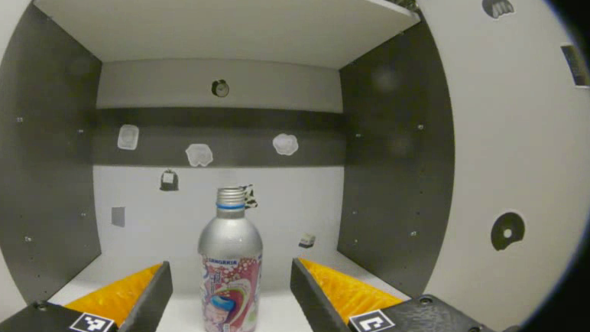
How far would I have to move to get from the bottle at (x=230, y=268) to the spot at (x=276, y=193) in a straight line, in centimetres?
~25.3 cm
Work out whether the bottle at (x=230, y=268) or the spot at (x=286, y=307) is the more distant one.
The spot at (x=286, y=307)
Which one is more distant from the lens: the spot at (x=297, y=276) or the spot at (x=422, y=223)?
The spot at (x=422, y=223)
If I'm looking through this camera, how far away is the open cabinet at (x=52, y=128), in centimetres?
~18.6 cm
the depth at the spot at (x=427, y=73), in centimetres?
~26.2 cm
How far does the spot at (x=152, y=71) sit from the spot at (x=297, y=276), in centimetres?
~41.2 cm
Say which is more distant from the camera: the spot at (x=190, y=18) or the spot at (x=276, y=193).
The spot at (x=276, y=193)
